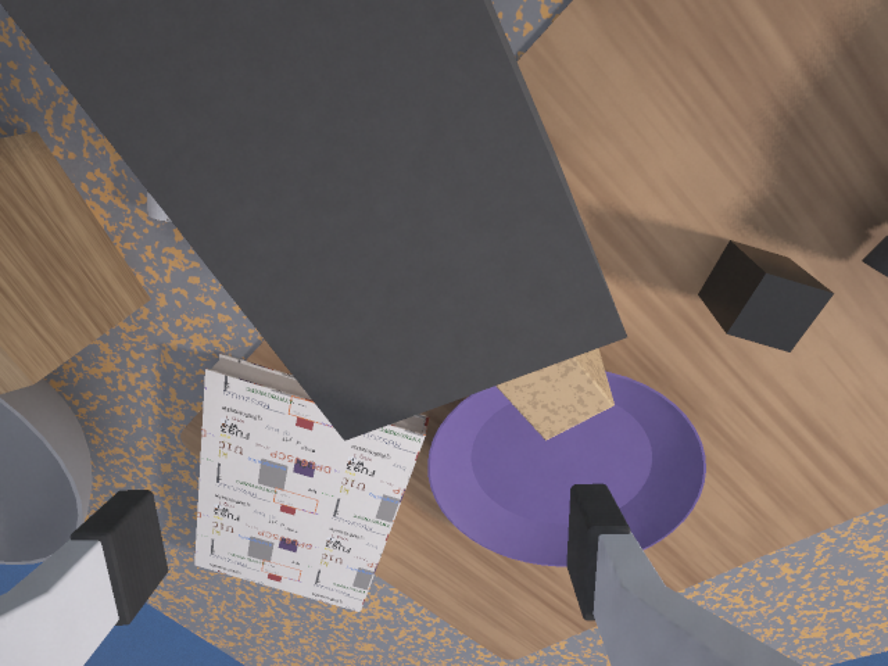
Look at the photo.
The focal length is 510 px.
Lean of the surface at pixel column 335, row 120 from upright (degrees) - 90 degrees
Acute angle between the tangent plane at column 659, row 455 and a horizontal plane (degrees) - 24 degrees
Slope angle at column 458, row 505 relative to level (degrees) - 31 degrees
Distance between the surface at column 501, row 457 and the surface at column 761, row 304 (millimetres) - 167mm
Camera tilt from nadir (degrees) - 31 degrees
